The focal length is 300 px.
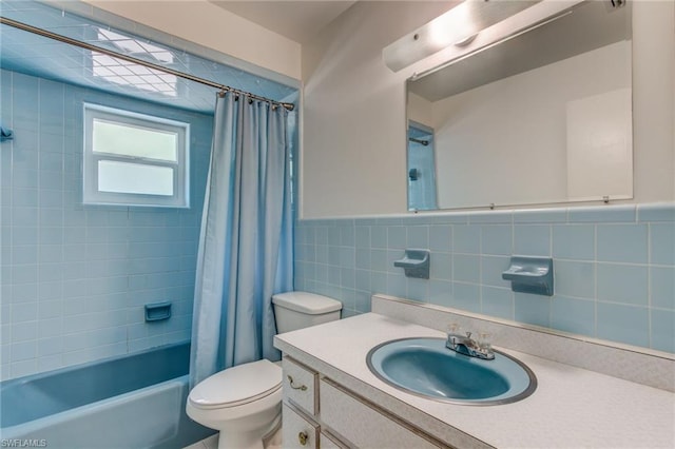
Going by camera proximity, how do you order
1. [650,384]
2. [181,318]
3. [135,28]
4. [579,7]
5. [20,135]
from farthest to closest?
[181,318], [20,135], [135,28], [579,7], [650,384]

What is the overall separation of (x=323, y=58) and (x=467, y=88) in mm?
1017

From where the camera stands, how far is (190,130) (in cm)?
236

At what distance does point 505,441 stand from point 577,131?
0.85 m

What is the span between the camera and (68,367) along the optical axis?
1865mm

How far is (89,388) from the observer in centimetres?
187

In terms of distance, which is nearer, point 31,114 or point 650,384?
point 650,384

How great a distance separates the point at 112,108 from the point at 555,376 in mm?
2725

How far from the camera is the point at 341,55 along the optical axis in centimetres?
169

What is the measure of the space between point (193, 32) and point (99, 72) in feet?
2.21

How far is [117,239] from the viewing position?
6.76ft

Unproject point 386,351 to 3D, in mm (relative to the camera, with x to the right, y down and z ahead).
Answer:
(156, 404, 960)

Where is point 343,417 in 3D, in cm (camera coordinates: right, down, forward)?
(2, 54, 84)

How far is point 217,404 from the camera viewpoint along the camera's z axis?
49.8 inches

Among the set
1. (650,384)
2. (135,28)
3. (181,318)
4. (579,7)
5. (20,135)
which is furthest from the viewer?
(181,318)

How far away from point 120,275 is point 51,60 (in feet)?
4.30

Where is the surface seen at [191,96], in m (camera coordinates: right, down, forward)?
(-1.00, -0.87, 2.06)

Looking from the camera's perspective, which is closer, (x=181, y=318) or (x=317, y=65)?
(x=317, y=65)

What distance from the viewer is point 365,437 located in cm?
78

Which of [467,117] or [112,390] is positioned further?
[112,390]

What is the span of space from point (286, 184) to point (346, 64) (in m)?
0.78

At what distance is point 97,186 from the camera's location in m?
2.04

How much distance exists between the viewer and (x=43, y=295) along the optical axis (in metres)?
1.83
